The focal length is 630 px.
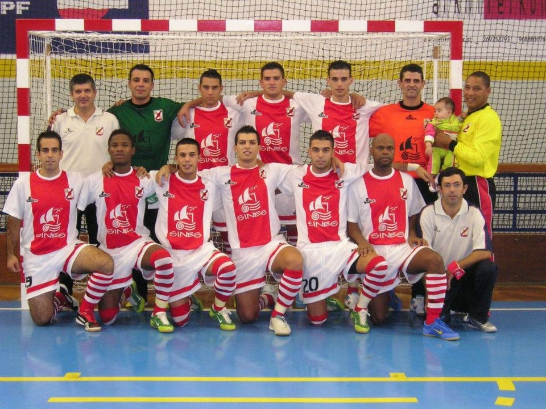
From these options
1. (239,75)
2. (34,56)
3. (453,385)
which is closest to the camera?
(453,385)

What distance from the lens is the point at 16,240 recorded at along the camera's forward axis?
531 centimetres

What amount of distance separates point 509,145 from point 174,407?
24.2 ft

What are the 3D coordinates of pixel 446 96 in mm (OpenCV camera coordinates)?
(1946, -1217, 7109)

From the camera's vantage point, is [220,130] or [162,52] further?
[162,52]

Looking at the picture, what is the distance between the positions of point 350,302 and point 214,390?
213 cm

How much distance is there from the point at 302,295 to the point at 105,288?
162cm

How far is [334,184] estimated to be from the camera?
5398mm

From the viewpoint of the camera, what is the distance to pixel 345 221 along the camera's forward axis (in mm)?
5387

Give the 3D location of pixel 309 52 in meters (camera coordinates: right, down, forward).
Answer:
(0.47, -1.96, 8.17)

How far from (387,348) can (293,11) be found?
5.41 metres

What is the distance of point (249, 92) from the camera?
5949 millimetres

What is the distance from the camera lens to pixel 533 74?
9375mm

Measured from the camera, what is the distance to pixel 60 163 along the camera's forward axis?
579 centimetres

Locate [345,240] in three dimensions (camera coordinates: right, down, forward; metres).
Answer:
(0.61, 0.30, 5.31)

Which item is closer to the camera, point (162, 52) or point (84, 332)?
point (84, 332)

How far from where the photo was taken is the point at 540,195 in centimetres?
840

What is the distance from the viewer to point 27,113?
19.1 ft

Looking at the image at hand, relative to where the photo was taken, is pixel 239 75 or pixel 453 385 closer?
pixel 453 385

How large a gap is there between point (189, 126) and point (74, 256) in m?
1.56

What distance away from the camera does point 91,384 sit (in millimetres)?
3928

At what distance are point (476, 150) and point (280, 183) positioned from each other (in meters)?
1.68

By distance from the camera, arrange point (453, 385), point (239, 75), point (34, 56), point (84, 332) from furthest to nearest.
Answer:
point (239, 75)
point (34, 56)
point (84, 332)
point (453, 385)
